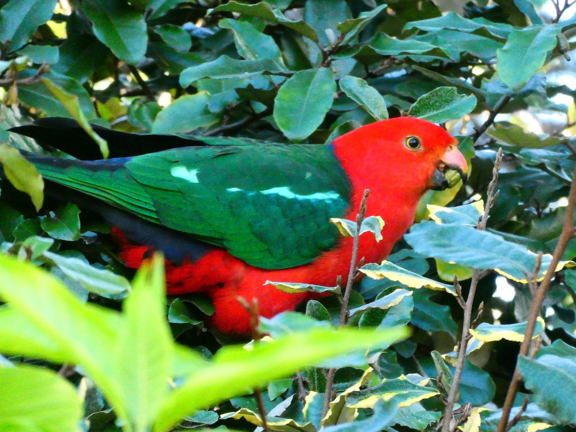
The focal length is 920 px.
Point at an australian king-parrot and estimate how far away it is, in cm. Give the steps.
Location: (247, 203)
Edges: (50, 193), (464, 175)
Apparent size = √((464 - 50)² + (193 - 175)²) = 414 px
Actual size ≈ 26.1 cm
Depth = focal length · actual size / apparent size = 920 · 26.1 / 414 = 58.0 cm
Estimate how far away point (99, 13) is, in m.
0.601
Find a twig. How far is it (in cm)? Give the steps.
Location: (346, 296)
Edges: (322, 417), (366, 189)
Apparent size = √((366 - 322)² + (417 - 189)²) = 232 px
Actual size ≈ 10.8 cm
Depth = focal length · actual size / apparent size = 920 · 10.8 / 232 = 42.8 cm
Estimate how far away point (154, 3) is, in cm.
60.4
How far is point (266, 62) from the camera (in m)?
0.602
